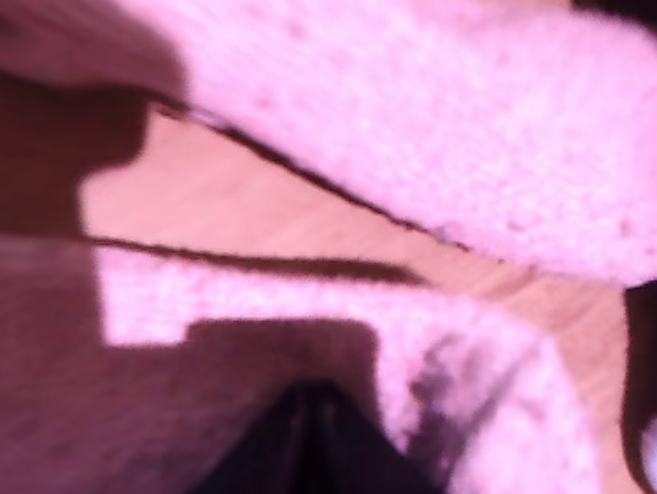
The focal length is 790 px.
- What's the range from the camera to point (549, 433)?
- 13.2 cm
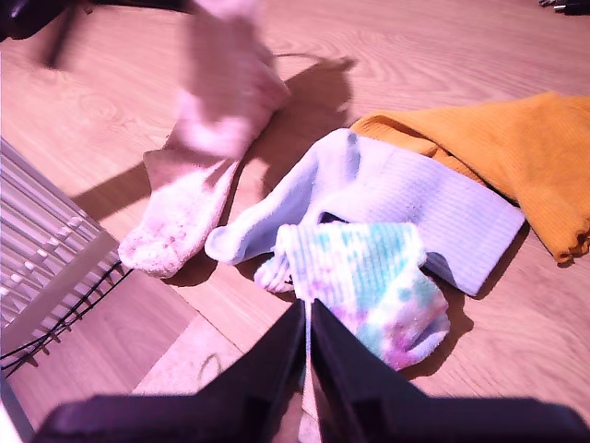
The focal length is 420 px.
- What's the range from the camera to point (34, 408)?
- 119.8 cm
